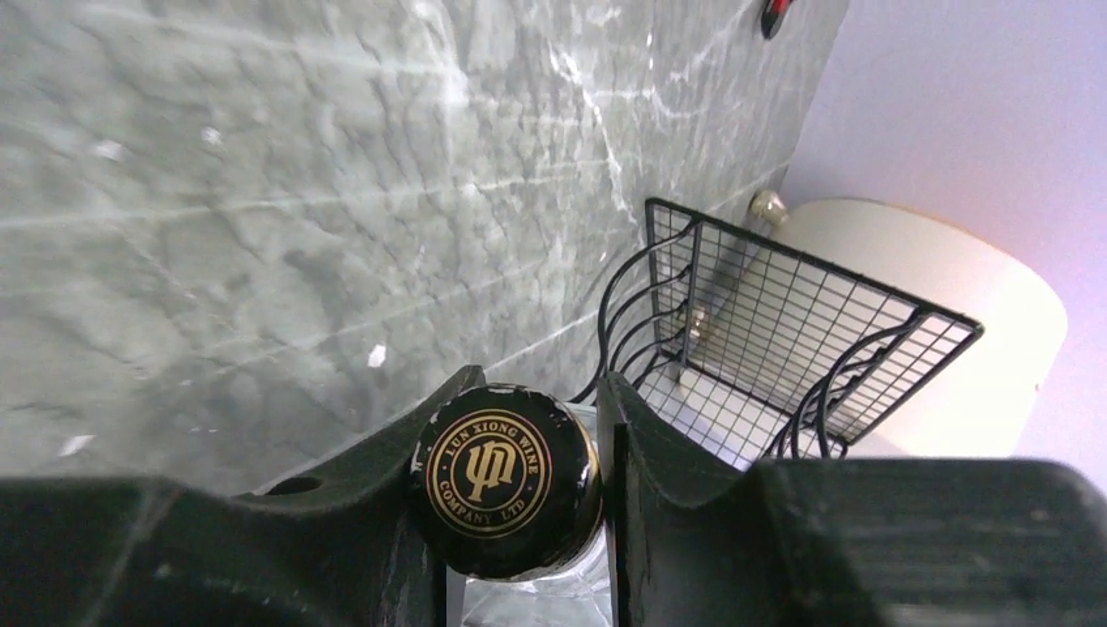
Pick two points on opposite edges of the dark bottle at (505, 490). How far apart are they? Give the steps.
True size ≈ 3.1 cm
Opposite edges: (505, 384), (505, 580)
Apparent size = 580 − 384 = 196 px
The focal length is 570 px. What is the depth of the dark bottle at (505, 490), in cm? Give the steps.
Depth = focal length × true size ÷ apparent size = 570 × 3.1 ÷ 196 = 9.0 cm
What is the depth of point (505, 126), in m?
0.157
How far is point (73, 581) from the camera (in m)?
0.030
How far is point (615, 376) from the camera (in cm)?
13.3
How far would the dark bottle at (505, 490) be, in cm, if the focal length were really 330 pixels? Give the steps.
Depth = focal length × true size ÷ apparent size = 330 × 3.1 ÷ 196 = 5.2 cm
